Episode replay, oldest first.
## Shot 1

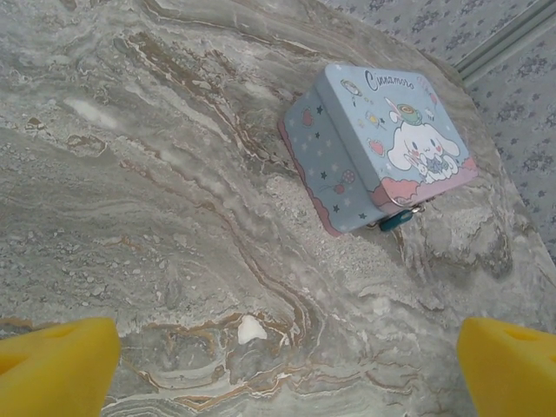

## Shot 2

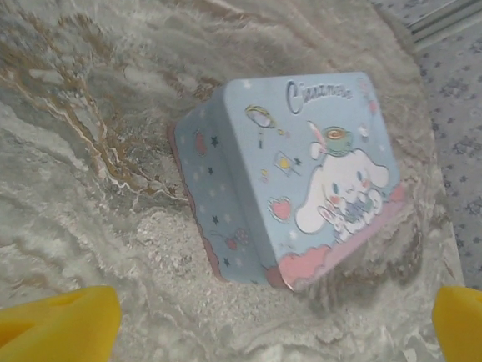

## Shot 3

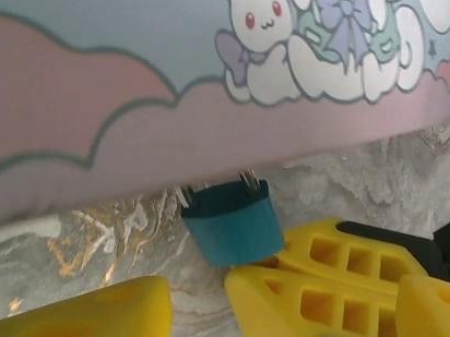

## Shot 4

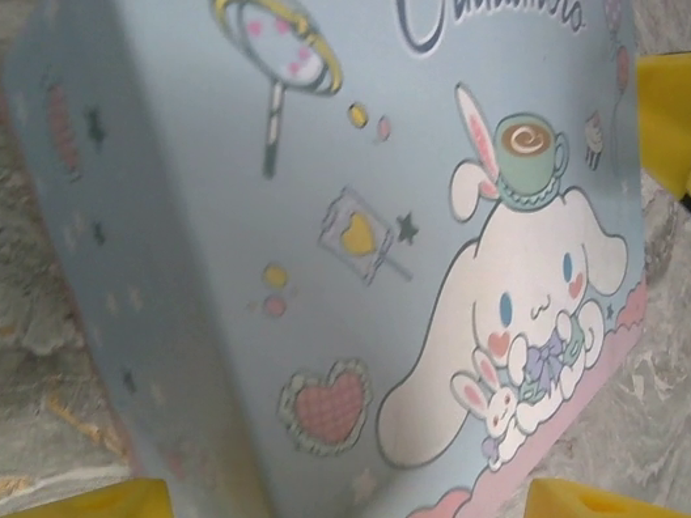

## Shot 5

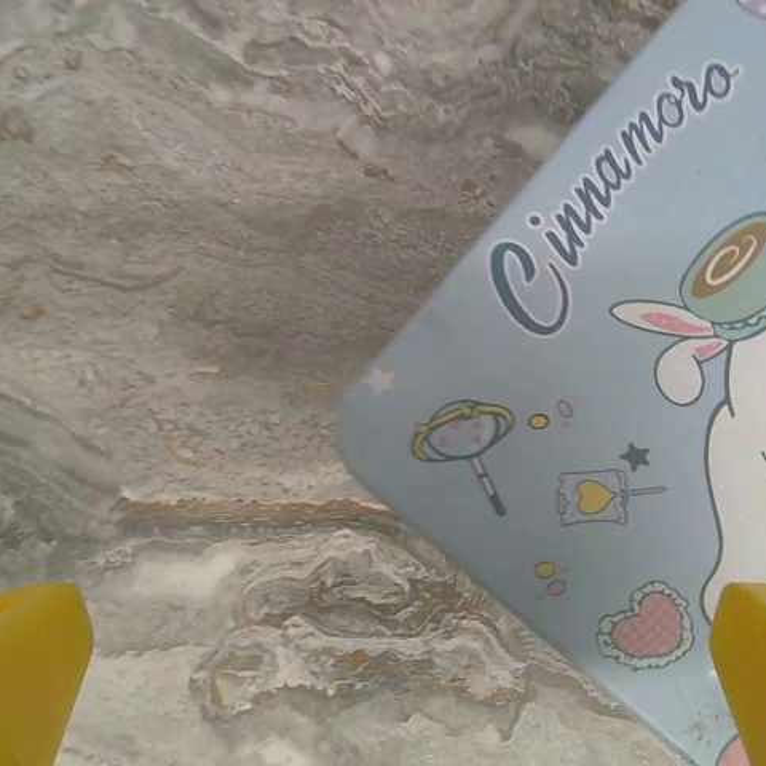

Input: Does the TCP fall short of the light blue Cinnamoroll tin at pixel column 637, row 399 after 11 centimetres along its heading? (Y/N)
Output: N.
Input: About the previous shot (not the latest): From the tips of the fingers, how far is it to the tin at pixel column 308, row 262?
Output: 5 centimetres.
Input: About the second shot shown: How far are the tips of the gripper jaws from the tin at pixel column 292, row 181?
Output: 11 centimetres.
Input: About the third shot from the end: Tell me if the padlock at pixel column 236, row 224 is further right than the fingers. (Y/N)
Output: N.
